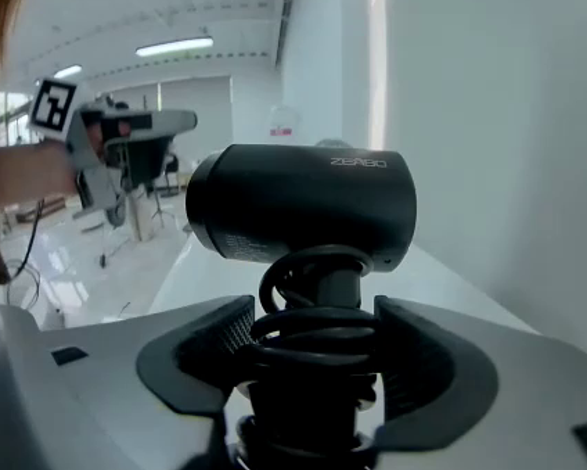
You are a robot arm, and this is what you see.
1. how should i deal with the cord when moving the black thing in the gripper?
keep the coiled cord gathered around the handle so it doesn't snag on anything.
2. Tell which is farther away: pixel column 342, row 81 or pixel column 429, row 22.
pixel column 342, row 81
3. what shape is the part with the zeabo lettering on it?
a short, wide cylinder
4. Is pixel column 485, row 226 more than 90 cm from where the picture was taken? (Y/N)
N
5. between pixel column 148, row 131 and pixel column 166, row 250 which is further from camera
pixel column 166, row 250
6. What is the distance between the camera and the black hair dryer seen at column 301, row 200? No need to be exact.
~11 cm
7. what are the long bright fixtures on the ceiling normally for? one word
lighting
